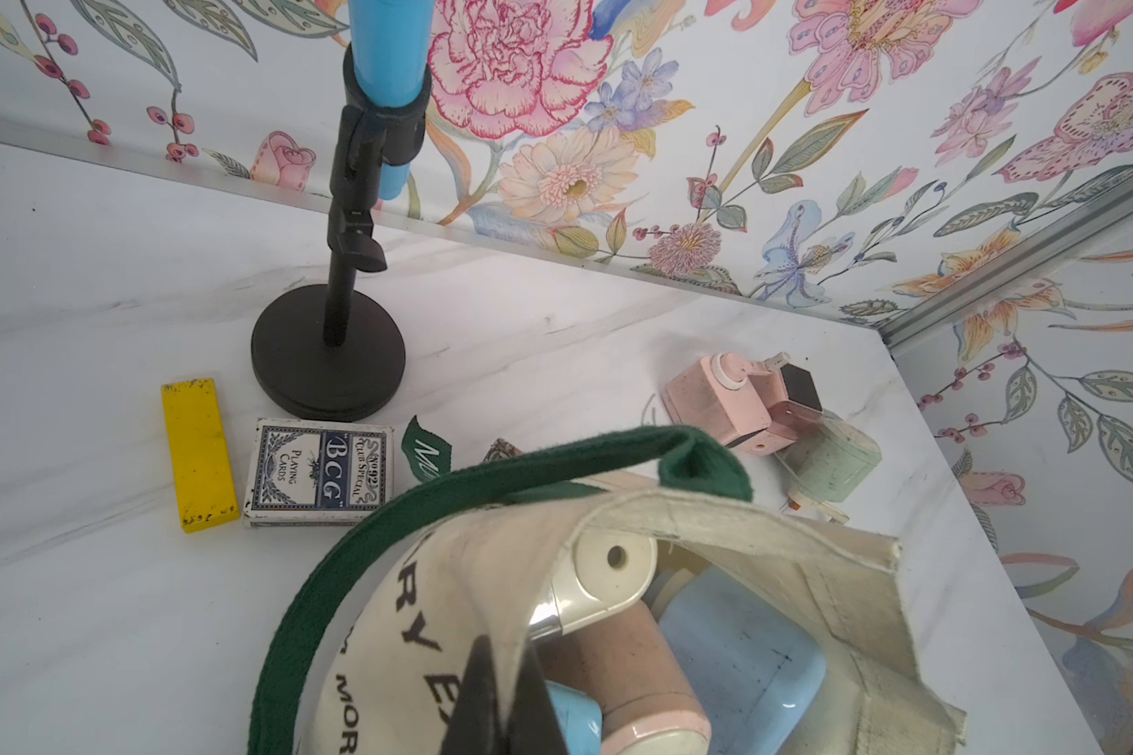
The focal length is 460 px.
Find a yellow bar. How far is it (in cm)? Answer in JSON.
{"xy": [198, 444], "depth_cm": 29.0}
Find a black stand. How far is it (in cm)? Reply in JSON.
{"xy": [326, 353], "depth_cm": 34.2}
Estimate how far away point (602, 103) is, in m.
0.395
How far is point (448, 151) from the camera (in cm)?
41.4
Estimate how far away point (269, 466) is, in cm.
29.5
